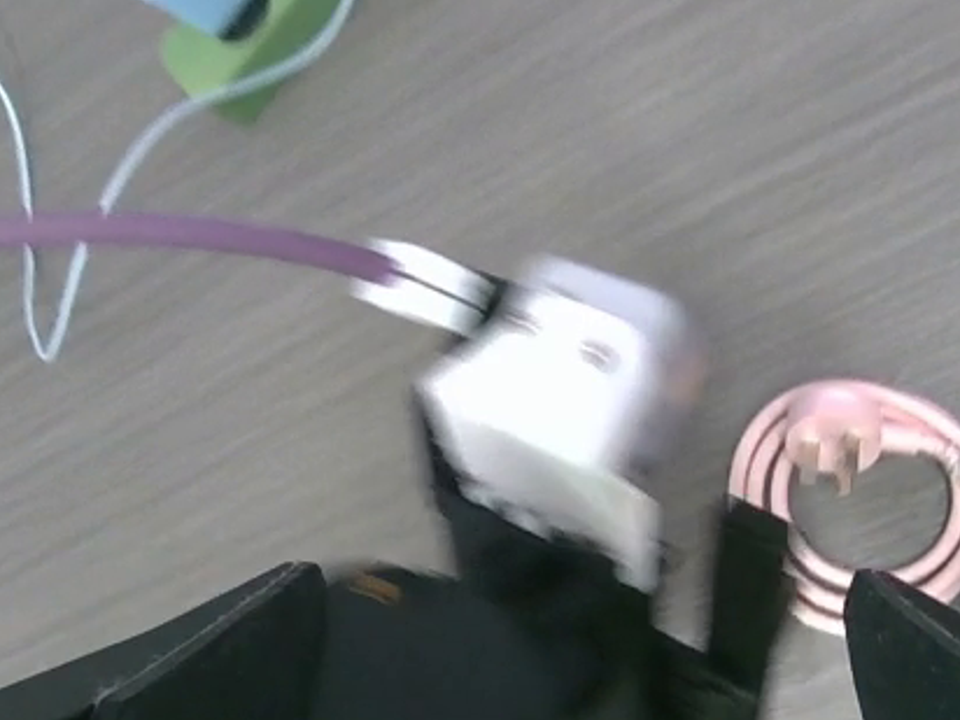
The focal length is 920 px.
find the forward offset of the plug @ (x=833, y=439) from the fingertips along the gripper's pointing direction
Report lengths in centimetres. No need to be exact. Just the number.
Answer: 15
gripper to the plug @ (x=833, y=439): go left or go right?
Answer: right
